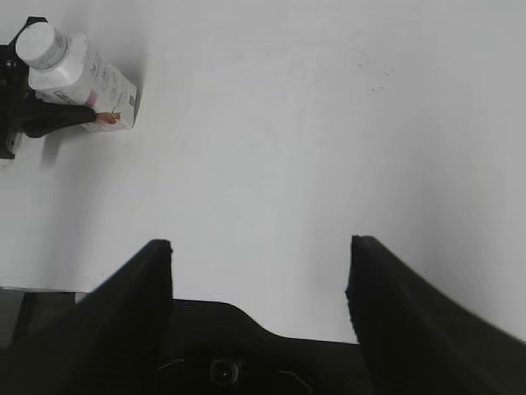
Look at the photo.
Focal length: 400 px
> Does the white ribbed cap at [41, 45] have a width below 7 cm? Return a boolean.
True
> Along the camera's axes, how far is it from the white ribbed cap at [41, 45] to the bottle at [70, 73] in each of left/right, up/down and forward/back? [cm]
right by 1.6, then down by 1.9, then forward by 1.7
